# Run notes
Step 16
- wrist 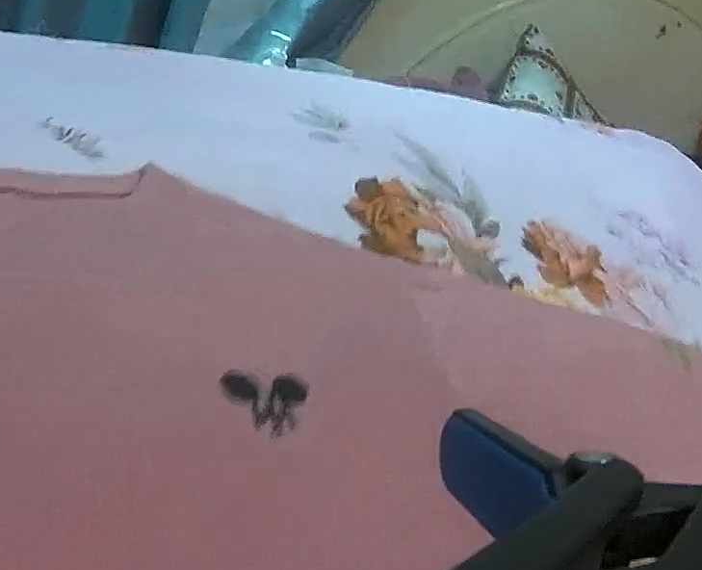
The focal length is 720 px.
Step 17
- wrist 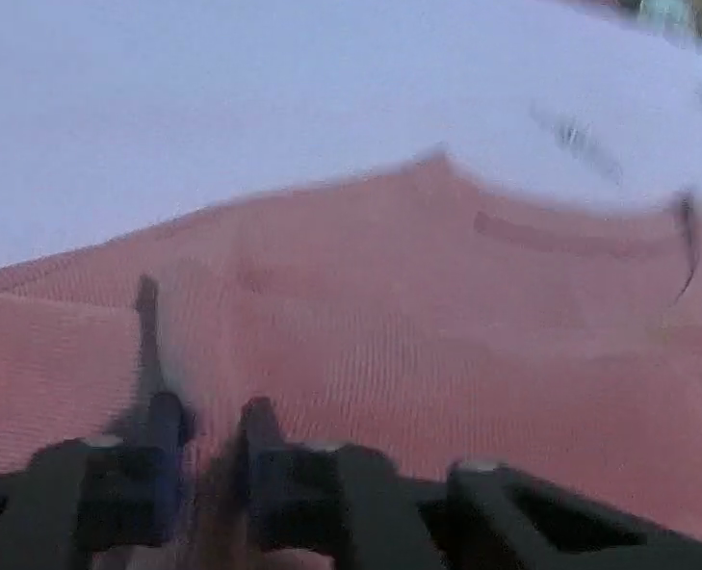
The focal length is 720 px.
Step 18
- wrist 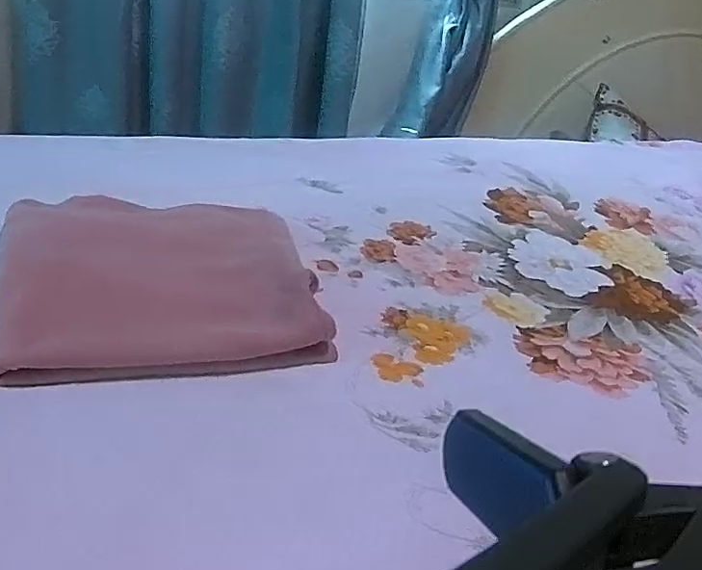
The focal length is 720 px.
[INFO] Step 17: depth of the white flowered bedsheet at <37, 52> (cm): 22
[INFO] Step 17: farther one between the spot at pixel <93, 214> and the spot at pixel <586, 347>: spot at pixel <586, 347>
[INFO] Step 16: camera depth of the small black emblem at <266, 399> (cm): 34
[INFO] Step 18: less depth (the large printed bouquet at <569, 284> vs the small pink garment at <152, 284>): small pink garment
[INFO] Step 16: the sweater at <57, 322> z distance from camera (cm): 32
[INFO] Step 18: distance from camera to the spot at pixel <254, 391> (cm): 50
